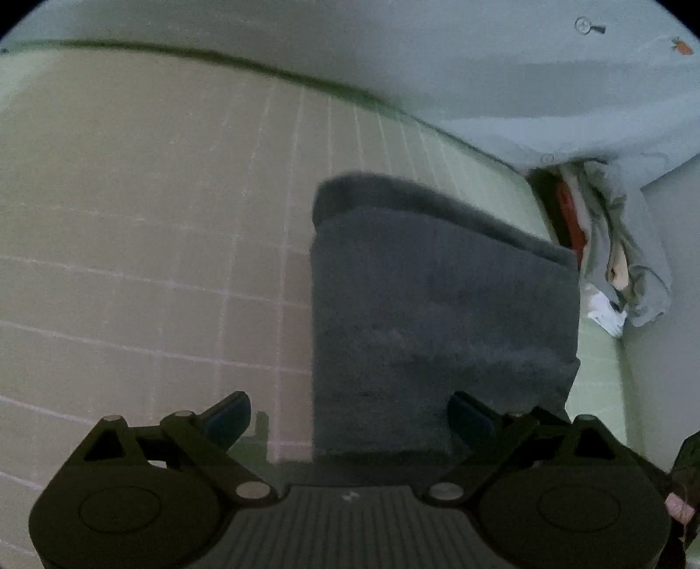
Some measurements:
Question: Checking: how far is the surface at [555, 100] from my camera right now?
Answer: 31.9 centimeters.

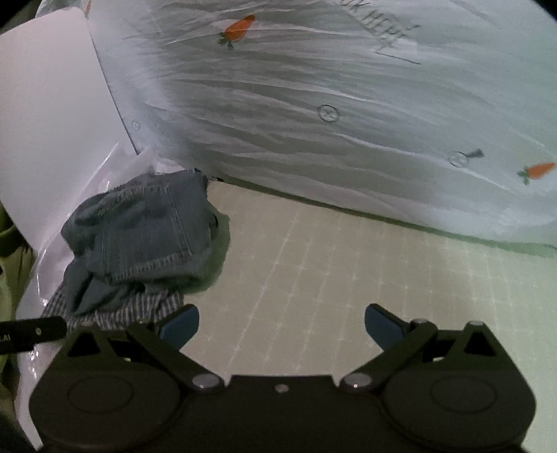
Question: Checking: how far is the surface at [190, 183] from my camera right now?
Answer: 36.1 centimeters.

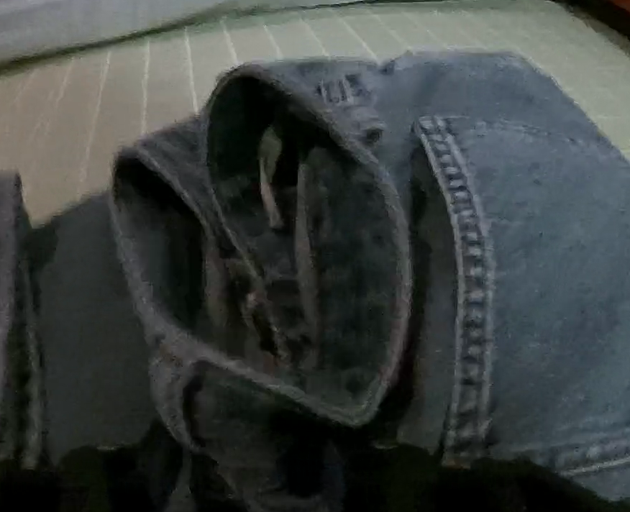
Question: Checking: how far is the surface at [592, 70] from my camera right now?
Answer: 44.5 centimeters.

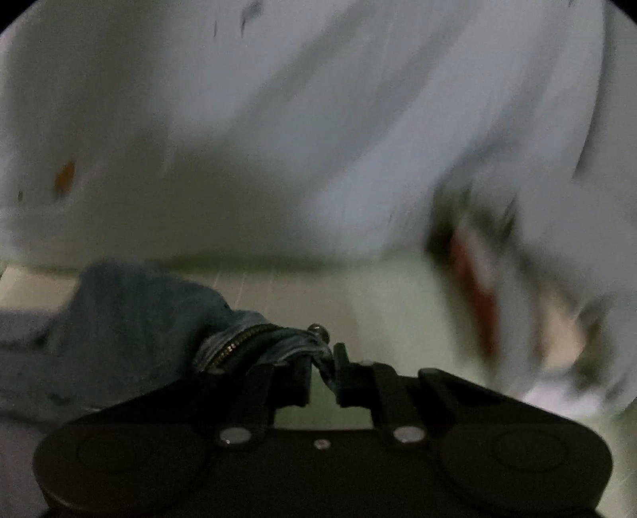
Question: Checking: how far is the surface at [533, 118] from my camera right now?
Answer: 25.2 centimeters.

